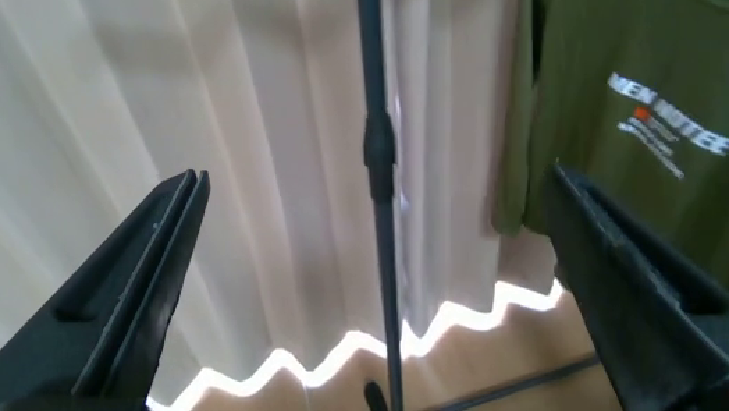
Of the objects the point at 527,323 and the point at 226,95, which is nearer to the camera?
the point at 226,95

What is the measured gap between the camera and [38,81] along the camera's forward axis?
1.621ft

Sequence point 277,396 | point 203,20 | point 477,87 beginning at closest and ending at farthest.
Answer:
point 203,20 < point 477,87 < point 277,396

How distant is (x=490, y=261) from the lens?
38.81 inches

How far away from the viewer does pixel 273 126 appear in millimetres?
639

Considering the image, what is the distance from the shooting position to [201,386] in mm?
987

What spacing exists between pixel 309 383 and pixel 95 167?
2.320 ft

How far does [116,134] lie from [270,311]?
0.45 metres

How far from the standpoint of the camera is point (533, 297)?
3.659ft

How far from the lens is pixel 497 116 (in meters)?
0.74

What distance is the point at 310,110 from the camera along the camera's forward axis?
0.64 m

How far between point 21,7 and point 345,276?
0.65 m

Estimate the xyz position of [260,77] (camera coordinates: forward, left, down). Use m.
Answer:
(0.588, 0.137, -0.168)

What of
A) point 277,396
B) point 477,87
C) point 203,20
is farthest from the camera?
point 277,396

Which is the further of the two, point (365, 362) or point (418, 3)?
point (365, 362)

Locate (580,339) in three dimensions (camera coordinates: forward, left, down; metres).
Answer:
(1.106, -0.511, 0.317)

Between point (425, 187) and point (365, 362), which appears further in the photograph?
point (365, 362)

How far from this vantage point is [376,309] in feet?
3.24

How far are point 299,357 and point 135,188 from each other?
0.57m

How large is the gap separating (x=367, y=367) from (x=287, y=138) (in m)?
0.65

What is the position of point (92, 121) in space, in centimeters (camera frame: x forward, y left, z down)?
(54.1, 33.7, -10.4)

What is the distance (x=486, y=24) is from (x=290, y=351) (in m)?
0.76

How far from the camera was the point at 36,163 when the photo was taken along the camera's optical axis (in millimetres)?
567
